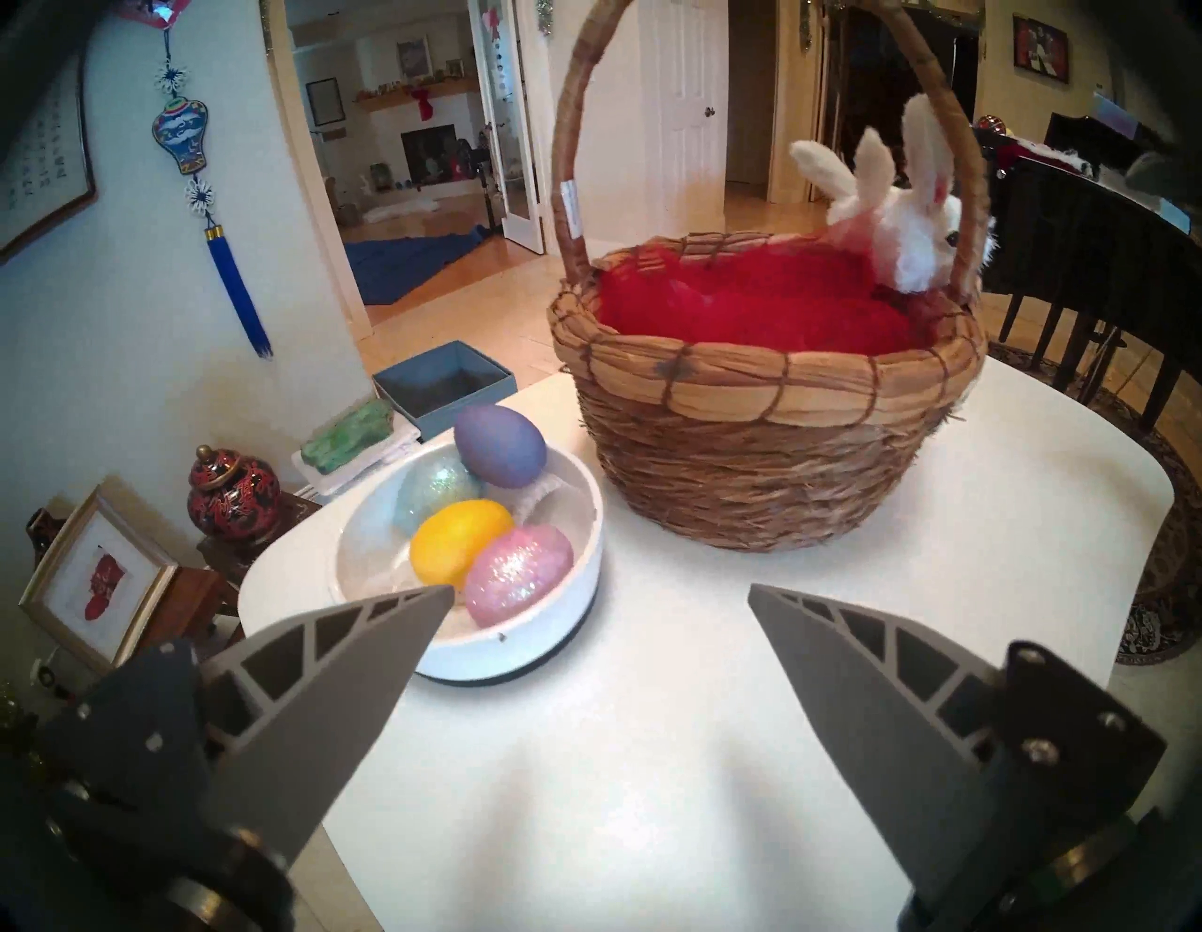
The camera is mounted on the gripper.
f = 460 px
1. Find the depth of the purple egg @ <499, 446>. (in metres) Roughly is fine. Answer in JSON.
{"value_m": 0.23}
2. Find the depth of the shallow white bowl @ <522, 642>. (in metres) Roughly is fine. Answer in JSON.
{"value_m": 0.19}
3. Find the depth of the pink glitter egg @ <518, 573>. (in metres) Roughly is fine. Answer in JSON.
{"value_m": 0.20}
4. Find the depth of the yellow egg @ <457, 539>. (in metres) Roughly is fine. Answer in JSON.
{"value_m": 0.21}
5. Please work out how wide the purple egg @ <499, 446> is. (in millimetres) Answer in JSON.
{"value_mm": 52}
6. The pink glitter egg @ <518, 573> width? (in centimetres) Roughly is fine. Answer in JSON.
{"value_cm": 4}
